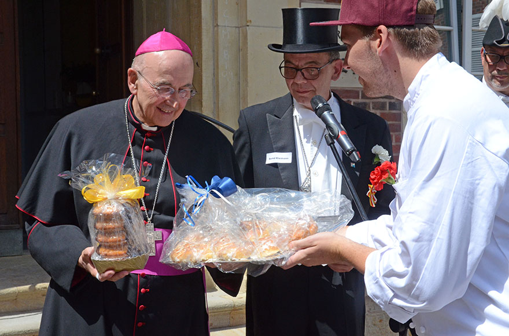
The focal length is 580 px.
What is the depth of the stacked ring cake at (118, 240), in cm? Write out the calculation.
Opposite edges: (117, 200), (117, 272)
Actual size parallel to the image plane: about 27.2 cm
Apparent size = 272 - 200 = 72 px
Depth = focal length * actual size / apparent size = 580 * 27.2 / 72 = 219.1 cm
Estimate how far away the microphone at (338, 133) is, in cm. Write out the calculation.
Opposite edges: (314, 96), (356, 162)
Actual size parallel to the image plane: about 32.5 cm
Apparent size = sqrt((356 - 314)^2 + (162 - 96)^2) = 78 px
Depth = focal length * actual size / apparent size = 580 * 32.5 / 78 = 241.7 cm
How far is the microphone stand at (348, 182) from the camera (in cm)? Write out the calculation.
Opposite edges: (326, 133), (366, 220)
Actual size parallel to the image plane: about 40.8 cm
Apparent size = sqrt((366 - 326)^2 + (220 - 133)^2) = 96 px
Depth = focal length * actual size / apparent size = 580 * 40.8 / 96 = 246.5 cm
